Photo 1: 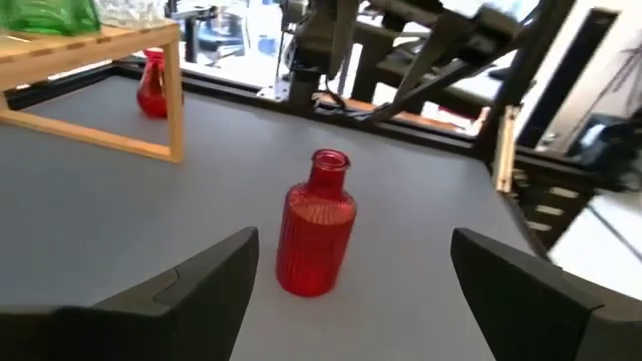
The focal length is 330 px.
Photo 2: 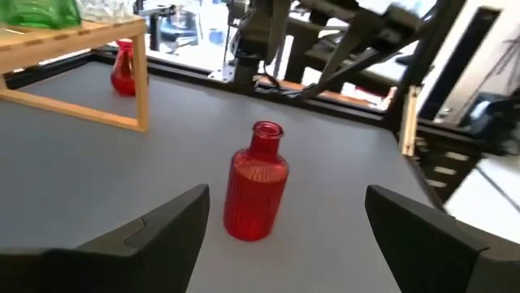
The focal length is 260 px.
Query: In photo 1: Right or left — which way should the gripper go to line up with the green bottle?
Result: left
